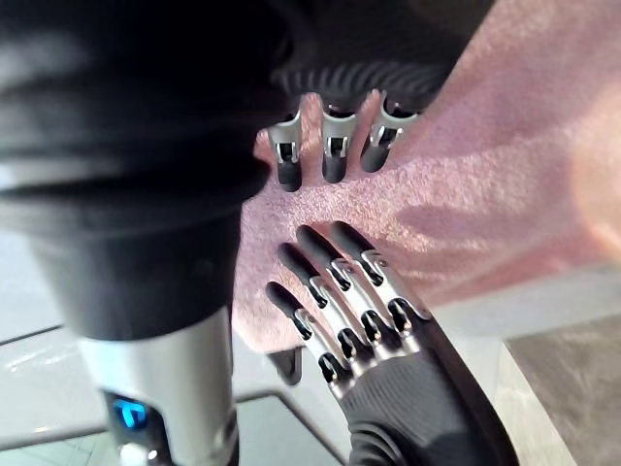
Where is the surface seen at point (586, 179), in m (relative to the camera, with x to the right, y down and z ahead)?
(0.238, -0.055, 0.242)

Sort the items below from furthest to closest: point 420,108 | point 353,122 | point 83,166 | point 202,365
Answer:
point 353,122 → point 420,108 → point 202,365 → point 83,166

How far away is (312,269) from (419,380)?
0.091 metres

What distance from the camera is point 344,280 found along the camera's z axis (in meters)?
0.188

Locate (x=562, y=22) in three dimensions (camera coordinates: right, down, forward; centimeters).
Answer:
(18.1, -15.4, 19.7)

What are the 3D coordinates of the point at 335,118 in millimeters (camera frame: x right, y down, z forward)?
(16, -60, 140)

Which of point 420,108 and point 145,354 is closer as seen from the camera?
point 145,354

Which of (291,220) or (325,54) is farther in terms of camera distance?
(291,220)

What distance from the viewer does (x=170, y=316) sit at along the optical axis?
0.064 m

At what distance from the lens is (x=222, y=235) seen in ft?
0.210

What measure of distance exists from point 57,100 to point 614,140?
345 millimetres

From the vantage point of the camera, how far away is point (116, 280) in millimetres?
57

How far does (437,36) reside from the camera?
63 mm

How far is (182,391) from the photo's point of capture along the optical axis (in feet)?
0.250

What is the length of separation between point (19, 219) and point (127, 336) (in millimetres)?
30

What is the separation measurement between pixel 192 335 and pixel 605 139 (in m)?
0.329

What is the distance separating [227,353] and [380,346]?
0.105m

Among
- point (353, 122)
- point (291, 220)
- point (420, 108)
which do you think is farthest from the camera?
point (291, 220)

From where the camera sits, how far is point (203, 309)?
68mm

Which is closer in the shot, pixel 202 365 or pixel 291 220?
pixel 202 365

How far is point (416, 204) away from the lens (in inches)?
9.46

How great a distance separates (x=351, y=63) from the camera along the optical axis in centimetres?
6.5

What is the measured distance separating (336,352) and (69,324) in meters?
0.144
